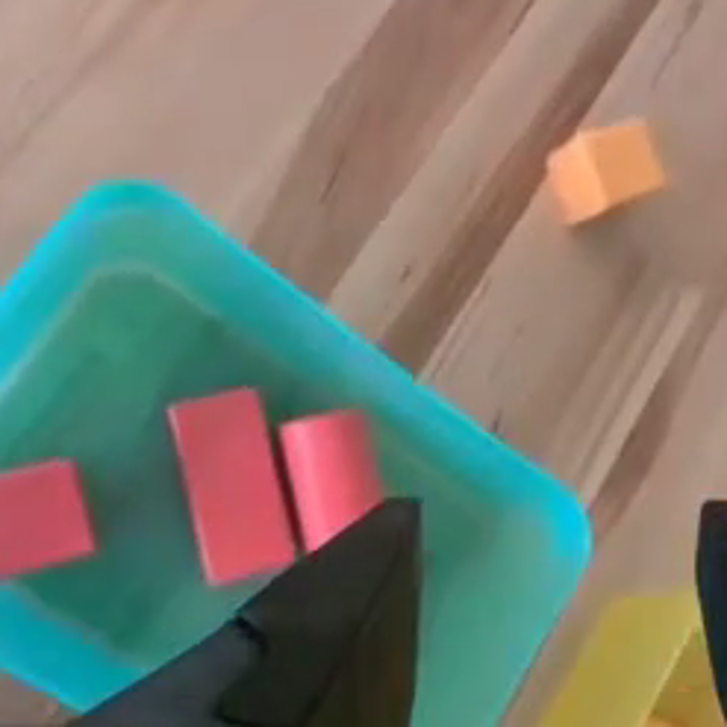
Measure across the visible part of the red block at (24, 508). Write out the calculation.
Actual size ~ 3.0 cm
Endpoints: (15, 469), (40, 569)
Size in the image = sqrt((40 - 15)**2 + (569 - 469)**2) = 103 px
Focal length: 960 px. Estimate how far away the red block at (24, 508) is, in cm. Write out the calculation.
Depth = focal length * actual size / size in the image = 960 * 3.0 / 103 = 28.0 cm
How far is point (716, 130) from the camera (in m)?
0.42
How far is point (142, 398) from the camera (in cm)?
32.1
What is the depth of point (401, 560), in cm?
8.8
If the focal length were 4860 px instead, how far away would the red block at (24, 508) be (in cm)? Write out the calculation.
Depth = focal length * actual size / size in the image = 4860 * 3.0 / 103 = 141.6 cm
